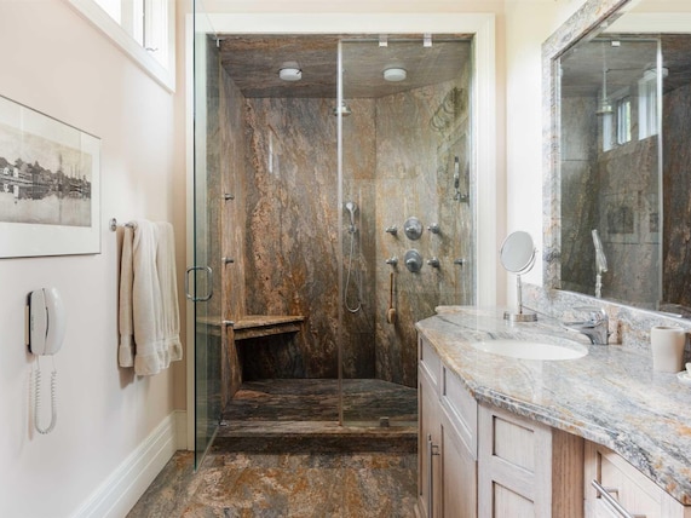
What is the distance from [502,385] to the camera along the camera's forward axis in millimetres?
1186

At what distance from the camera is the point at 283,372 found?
4327mm

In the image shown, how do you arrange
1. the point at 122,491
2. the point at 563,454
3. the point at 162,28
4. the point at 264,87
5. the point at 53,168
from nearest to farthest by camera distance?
the point at 563,454 → the point at 53,168 → the point at 122,491 → the point at 162,28 → the point at 264,87

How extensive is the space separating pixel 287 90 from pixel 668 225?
319 centimetres

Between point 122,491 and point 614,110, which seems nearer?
point 614,110

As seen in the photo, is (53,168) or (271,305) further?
(271,305)

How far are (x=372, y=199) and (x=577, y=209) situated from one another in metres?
1.58

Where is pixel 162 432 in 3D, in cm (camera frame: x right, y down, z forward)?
(-102, 97, 272)

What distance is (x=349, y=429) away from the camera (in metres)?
2.94

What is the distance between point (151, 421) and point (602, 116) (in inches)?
102

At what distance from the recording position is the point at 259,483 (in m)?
2.54

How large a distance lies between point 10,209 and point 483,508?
63.2 inches

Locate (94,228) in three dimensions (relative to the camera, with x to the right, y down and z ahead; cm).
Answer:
(-102, -13, 198)

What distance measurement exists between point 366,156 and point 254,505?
2.21 m

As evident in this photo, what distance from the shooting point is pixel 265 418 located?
3.16 metres

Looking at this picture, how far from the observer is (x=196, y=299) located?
7.89 feet

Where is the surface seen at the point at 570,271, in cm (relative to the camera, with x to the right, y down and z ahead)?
(97, 5, 211)

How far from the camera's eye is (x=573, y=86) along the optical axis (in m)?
2.10

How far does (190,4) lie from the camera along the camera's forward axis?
2869 mm

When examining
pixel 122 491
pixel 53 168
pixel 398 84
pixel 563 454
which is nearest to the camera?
pixel 563 454

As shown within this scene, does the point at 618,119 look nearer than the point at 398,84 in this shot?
Yes

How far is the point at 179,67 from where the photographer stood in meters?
2.88

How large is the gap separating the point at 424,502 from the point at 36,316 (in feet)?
5.30
